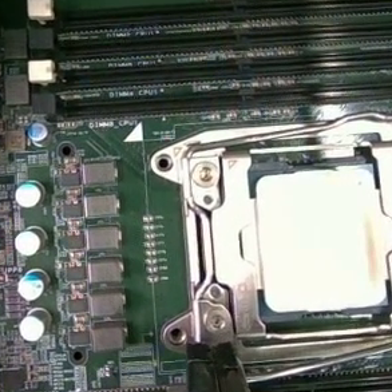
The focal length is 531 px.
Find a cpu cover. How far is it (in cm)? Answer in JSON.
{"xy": [317, 233], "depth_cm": 16.6}
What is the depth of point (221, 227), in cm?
16.8
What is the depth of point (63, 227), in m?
0.173
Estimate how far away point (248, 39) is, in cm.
18.0
